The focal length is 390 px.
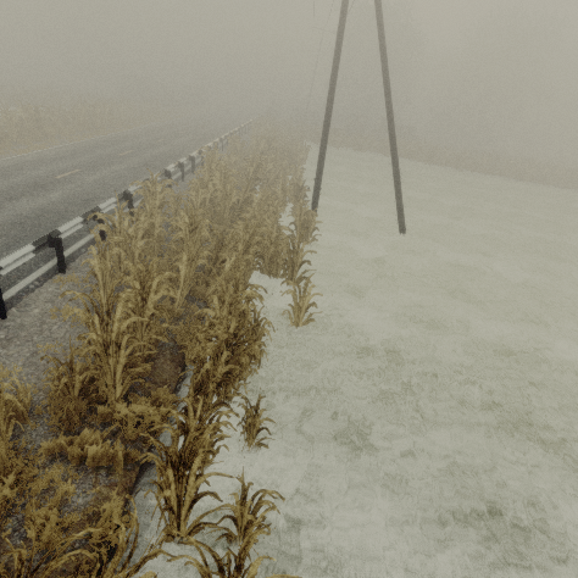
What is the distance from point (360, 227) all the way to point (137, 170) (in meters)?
10.7

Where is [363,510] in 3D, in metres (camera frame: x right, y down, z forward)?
(1.06, 3.04, 5.55)

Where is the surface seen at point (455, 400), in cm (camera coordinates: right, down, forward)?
(334, 221, 769)

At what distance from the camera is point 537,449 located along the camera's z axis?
6.77m

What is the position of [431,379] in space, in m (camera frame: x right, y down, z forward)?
(3.03, 1.91, 8.18)

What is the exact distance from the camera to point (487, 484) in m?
6.06

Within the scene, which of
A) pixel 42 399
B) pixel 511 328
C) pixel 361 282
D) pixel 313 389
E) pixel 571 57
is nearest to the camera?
pixel 42 399

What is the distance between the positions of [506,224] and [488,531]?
18.8 m

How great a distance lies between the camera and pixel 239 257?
9.73 metres

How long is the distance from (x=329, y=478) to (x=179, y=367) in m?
3.21

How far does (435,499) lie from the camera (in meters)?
5.78

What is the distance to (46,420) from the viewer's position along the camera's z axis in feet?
19.1

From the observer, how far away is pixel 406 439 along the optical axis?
6709mm

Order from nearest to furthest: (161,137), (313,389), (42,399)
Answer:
(42,399) < (313,389) < (161,137)

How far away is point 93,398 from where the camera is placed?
6163 millimetres

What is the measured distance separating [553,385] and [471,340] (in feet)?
6.51

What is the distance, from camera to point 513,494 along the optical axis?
594 cm

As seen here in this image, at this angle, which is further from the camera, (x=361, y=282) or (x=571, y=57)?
(x=571, y=57)

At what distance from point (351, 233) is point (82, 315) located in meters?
12.4

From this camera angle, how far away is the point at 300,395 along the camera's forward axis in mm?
7402

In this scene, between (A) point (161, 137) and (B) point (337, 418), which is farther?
(A) point (161, 137)

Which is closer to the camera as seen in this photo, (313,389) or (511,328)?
(313,389)
